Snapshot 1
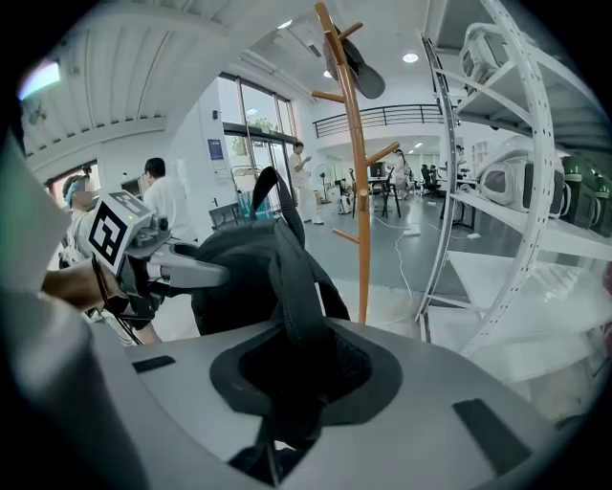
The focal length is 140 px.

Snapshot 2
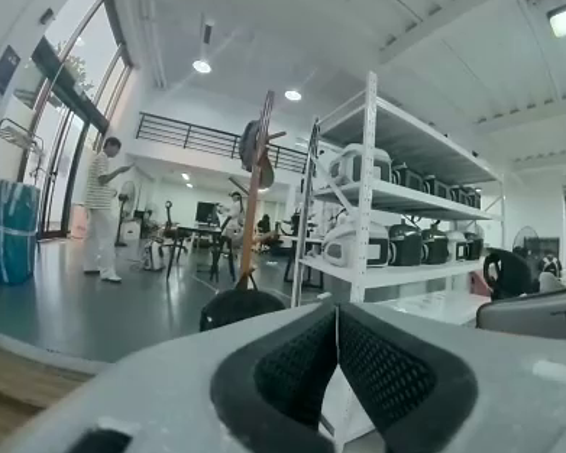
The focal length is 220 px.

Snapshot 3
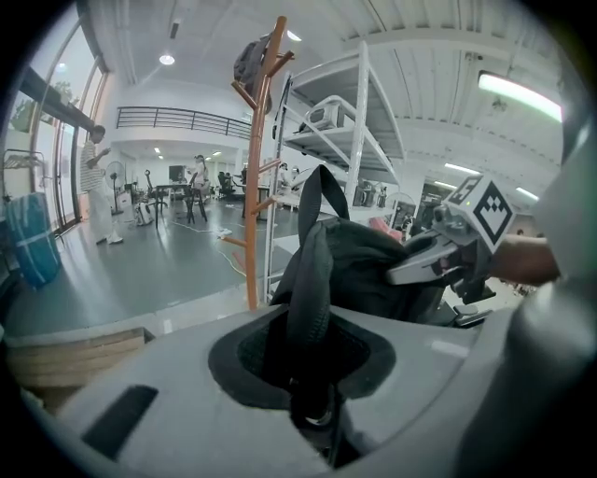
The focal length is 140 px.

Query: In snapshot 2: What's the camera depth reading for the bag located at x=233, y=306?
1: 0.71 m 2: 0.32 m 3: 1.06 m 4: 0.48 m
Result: 1: 0.71 m
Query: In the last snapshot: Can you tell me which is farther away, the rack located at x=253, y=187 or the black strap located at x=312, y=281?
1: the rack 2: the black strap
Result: 1: the rack
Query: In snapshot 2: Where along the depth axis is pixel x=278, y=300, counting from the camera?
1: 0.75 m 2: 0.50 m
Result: 1: 0.75 m
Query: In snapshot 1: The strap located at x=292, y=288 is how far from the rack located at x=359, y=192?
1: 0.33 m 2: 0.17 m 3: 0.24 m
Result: 1: 0.33 m
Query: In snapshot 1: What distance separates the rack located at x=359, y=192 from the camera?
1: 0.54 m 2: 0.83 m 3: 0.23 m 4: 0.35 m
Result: 4: 0.35 m
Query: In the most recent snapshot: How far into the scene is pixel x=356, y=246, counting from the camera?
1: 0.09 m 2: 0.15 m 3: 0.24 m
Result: 2: 0.15 m
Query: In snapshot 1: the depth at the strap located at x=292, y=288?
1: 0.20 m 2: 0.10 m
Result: 2: 0.10 m
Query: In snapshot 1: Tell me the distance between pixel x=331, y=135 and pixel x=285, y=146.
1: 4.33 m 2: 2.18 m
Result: 2: 2.18 m
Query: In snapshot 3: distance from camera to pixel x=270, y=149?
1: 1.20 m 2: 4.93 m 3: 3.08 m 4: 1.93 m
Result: 2: 4.93 m
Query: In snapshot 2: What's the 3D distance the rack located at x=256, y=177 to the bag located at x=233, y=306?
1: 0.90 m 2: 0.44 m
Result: 2: 0.44 m
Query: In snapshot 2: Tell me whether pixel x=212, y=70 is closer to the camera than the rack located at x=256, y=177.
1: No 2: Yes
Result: 1: No
